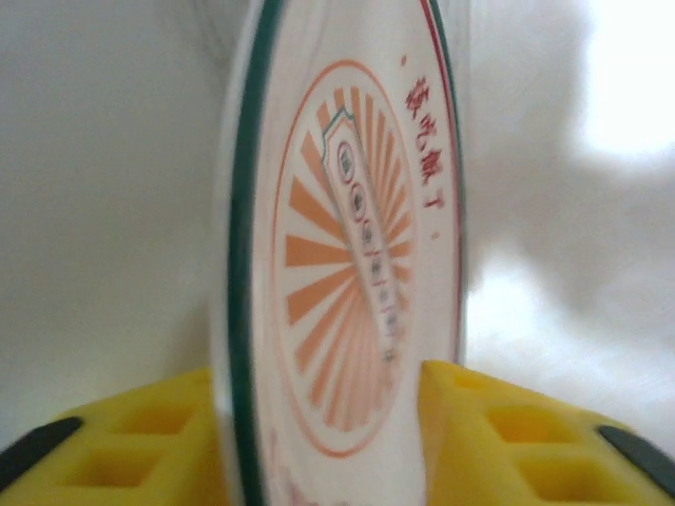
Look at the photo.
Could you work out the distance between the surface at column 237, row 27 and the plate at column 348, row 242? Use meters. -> 0.077m
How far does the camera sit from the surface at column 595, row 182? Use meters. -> 0.282m
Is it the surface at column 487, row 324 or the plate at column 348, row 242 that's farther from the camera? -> The surface at column 487, row 324
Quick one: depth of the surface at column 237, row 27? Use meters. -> 0.095m
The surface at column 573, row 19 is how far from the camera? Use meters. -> 0.253m
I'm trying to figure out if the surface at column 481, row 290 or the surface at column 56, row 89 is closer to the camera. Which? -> The surface at column 56, row 89
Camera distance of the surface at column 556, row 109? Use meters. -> 0.276m
